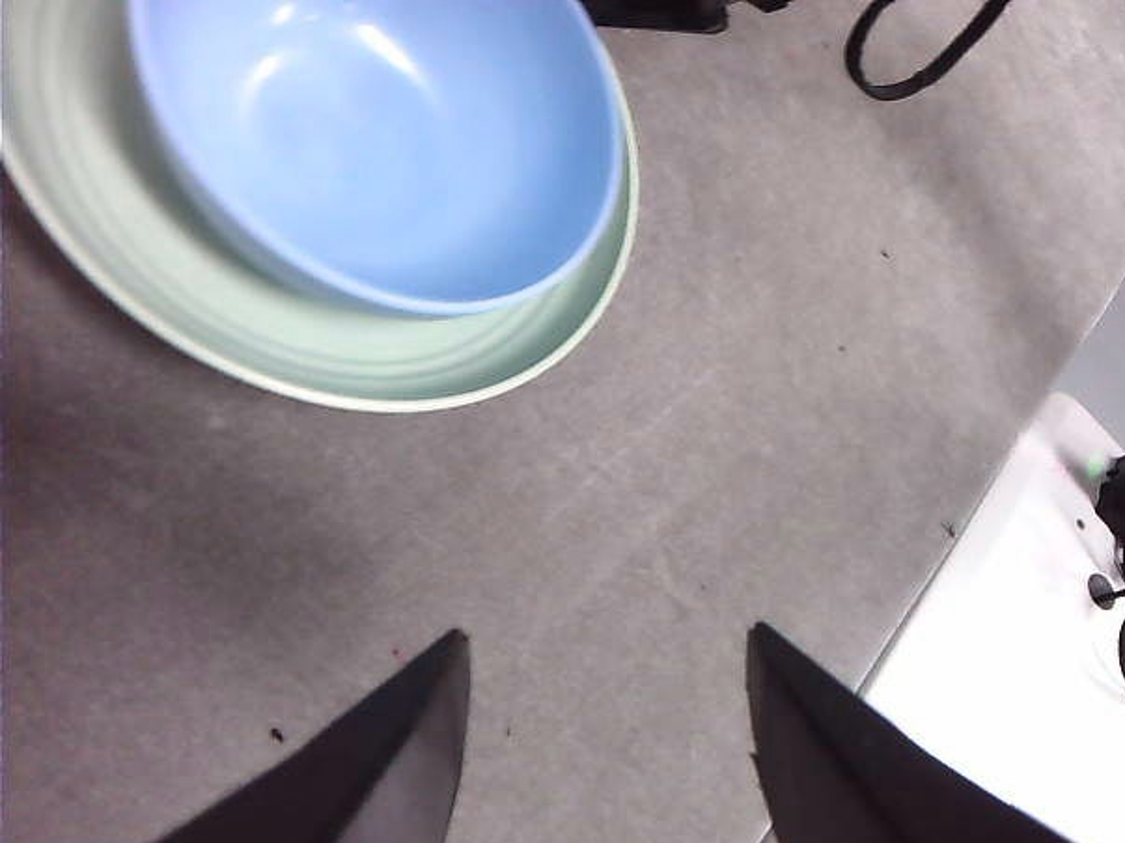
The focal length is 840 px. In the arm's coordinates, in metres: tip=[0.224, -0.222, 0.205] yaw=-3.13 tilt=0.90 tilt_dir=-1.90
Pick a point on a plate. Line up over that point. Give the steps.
Plate: pixel (338, 344)
Spot straight below the gripper: (394, 782)
Error right in the image ≈ -0.041 m
Error up in the image ≈ 0.137 m
Image right, in the arm's axes = (cos(yaw), sin(yaw)) = (cos(-3.13), sin(-3.13)) = (-1.000, -0.012)
Image up, in the arm's axes = (-sin(yaw), cos(yaw)) = (0.012, -1.000)
Move = error right × image right + error up × image up = -0.041 × (-1.000, -0.012) + 0.137 × (0.012, -1.000) = (0.043, -0.137) m
Target = tip + move = (0.224, -0.222) + (0.043, -0.137) = (0.267, -0.359) m
Distance to move = √(0.043² + (-0.137)²) = 0.144 m
Lined up before the move (within 0.02 m)? 0.144 ≥ 0.02, so no
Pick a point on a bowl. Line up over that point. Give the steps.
Bowl: pixel (375, 131)
Spot straight below the gripper: (394, 782)
Error right in the image ≈ -0.040 m
Error up in the image ≈ 0.232 m
Image right, in the arm's axes = (cos(yaw), sin(yaw)) = (cos(-3.13), sin(-3.13)) = (-1.000, -0.012)
Image up, in the arm's axes = (-sin(yaw), cos(yaw)) = (0.012, -1.000)
Move = error right × image right + error up × image up = -0.040 × (-1.000, -0.012) + 0.232 × (0.012, -1.000) = (0.043, -0.232) m
Target = tip + move = (0.224, -0.222) + (0.043, -0.232) = (0.267, -0.454) m
Distance to move = √(0.043² + (-0.232)²) = 0.236 m
Lined up before the move (within 0.02 m)? 0.236 ≥ 0.02, so no
